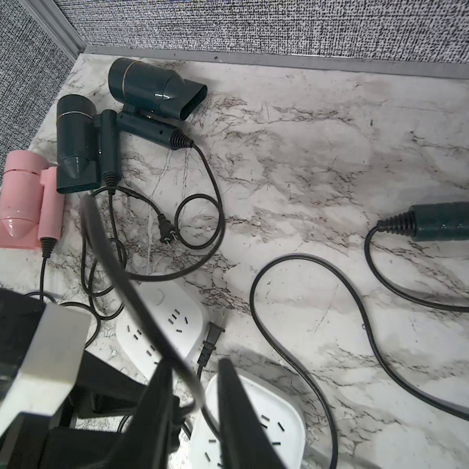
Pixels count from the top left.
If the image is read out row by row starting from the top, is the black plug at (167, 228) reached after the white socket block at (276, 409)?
no
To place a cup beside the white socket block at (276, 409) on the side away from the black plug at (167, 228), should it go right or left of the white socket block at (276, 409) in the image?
right
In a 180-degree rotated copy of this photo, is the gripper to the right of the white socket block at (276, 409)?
yes
